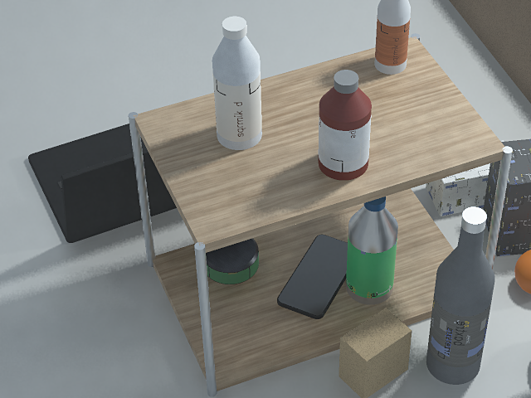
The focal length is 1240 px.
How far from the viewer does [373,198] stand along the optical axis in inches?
62.33

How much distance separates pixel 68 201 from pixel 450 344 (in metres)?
0.588

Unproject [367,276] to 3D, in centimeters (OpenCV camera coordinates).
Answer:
(14.6, 11.1, 177.2)

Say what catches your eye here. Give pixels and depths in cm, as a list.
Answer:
- box [374,353]: 166.2 cm

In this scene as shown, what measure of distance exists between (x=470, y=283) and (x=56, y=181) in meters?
0.749

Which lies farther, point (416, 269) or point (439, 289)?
point (416, 269)

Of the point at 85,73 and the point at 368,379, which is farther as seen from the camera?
the point at 85,73

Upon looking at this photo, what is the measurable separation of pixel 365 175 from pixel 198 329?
0.369 m

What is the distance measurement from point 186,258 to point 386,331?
0.358 metres

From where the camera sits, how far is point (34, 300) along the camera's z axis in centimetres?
185.4

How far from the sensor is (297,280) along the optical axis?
184.0 centimetres

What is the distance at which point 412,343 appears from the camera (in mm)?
1784

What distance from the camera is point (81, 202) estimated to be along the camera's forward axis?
6.027 ft

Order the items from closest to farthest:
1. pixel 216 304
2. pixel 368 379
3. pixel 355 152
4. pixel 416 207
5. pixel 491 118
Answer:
pixel 355 152, pixel 368 379, pixel 216 304, pixel 416 207, pixel 491 118

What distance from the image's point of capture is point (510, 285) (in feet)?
6.092

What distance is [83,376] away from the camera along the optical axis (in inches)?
69.10

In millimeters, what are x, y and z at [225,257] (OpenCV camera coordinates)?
(-60, 87, 1840)

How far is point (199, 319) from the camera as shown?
70.97 inches
